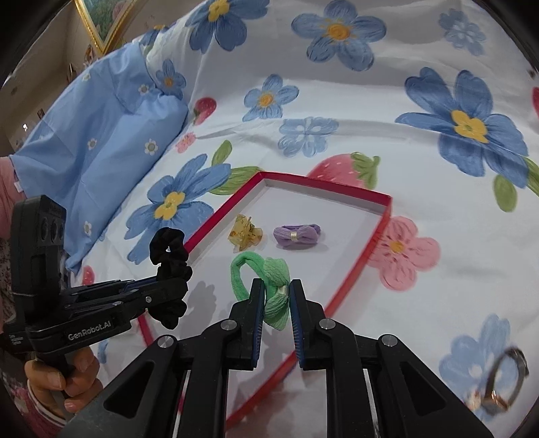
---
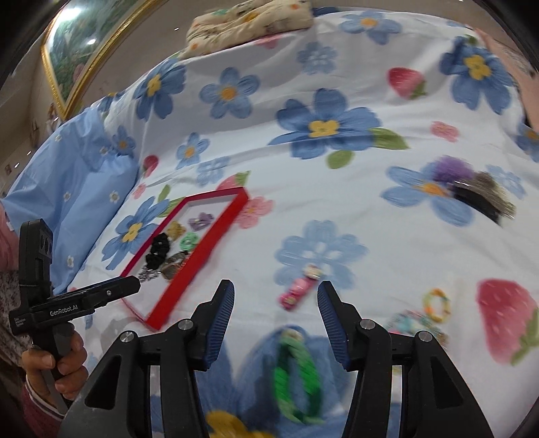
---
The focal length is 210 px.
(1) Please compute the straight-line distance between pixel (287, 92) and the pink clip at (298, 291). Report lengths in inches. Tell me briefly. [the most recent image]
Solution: Estimated: 20.5 in.
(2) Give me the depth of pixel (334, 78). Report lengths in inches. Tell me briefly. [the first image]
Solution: Maybe 12.5 in.
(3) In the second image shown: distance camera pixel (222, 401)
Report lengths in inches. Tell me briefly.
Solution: Its depth is about 5.4 in.
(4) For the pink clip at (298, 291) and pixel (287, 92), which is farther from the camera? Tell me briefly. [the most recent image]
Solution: It would be pixel (287, 92).
